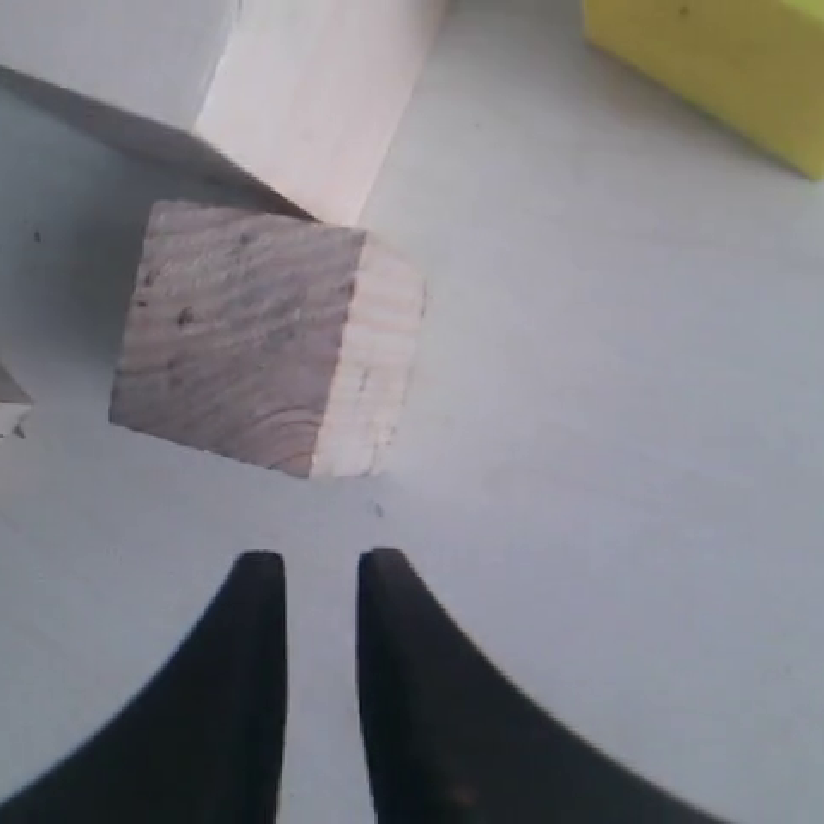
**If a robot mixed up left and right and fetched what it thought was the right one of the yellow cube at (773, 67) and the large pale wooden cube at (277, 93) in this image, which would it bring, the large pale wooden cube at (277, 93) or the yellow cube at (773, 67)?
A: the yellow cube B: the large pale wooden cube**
B

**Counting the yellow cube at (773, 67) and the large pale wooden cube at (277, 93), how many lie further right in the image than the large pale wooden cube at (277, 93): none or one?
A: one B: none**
A

